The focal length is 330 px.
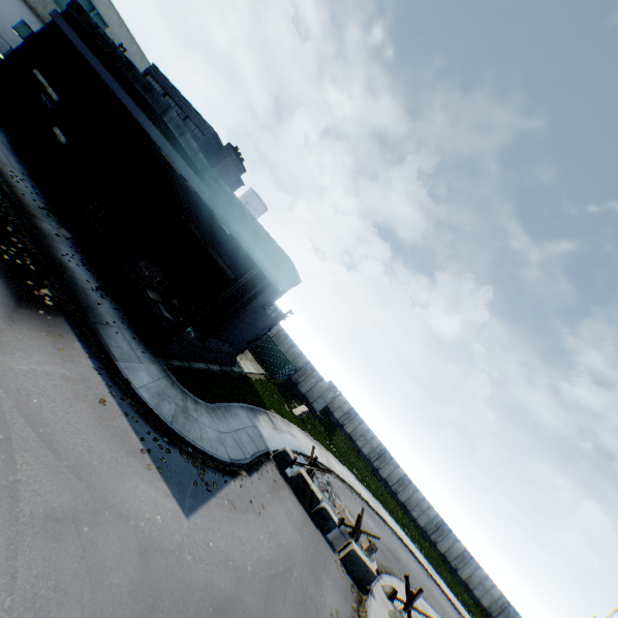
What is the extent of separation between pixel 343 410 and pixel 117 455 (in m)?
41.6

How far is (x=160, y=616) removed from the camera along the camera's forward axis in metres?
6.16

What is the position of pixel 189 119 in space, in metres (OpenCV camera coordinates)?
(-7.08, -11.19, 19.61)

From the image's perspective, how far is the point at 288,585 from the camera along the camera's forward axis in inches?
408

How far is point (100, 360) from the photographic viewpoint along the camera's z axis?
10331mm

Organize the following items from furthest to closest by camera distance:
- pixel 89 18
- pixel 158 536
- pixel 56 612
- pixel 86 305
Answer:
pixel 89 18
pixel 86 305
pixel 158 536
pixel 56 612

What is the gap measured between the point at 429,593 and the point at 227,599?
25.1 meters

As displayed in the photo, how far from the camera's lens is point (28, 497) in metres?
5.66

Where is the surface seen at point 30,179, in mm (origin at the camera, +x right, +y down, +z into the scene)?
(-12972, -6033, 15295)

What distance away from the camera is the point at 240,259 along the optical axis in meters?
17.8

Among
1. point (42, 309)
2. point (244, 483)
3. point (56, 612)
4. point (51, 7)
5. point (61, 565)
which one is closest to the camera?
point (56, 612)

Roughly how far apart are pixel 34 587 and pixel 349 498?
23.5 m

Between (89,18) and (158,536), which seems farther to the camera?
(89,18)

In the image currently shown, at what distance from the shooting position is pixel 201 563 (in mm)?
7920

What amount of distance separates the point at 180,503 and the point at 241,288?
10719 millimetres

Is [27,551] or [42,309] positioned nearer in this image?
[27,551]

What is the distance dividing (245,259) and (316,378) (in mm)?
21612

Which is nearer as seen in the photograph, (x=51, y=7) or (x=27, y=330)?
(x=27, y=330)

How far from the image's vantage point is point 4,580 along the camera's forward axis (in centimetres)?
461

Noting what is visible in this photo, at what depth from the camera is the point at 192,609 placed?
6849 millimetres

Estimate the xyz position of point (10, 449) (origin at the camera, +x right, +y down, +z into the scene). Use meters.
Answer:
(-5.53, 2.59, 6.00)

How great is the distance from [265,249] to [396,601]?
19.6 meters

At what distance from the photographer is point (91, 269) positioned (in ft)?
46.0
